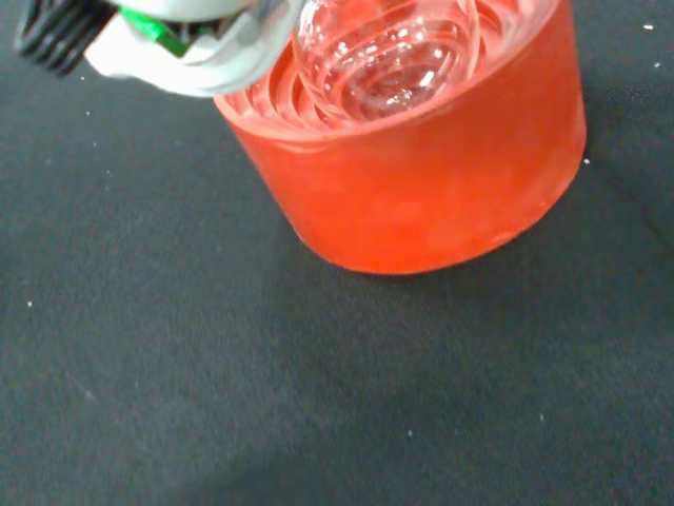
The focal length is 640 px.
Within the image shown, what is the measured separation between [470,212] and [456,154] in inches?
0.73

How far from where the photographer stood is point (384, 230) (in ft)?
0.52

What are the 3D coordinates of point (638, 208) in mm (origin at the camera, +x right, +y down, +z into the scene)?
(74, -11, 162)

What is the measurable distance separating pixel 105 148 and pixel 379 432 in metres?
0.18

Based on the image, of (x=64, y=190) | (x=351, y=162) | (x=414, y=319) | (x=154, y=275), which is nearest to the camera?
(x=351, y=162)

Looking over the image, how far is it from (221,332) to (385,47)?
0.09m

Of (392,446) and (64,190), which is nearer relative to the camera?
(392,446)

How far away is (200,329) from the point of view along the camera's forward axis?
0.620ft

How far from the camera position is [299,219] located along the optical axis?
0.581ft

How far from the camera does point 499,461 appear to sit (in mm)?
136

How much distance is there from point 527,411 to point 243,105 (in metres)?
0.10

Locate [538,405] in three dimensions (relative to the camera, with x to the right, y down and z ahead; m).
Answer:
(0.043, 0.033, 0.140)

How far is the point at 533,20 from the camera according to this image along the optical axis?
0.467 ft

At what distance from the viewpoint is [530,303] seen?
0.513 feet

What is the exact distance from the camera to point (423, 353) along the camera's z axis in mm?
158

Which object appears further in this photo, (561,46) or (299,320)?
(299,320)

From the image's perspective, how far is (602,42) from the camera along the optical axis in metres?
0.20

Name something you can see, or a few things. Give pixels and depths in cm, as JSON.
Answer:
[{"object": "stand", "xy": [421, 169], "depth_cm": 14.4}]
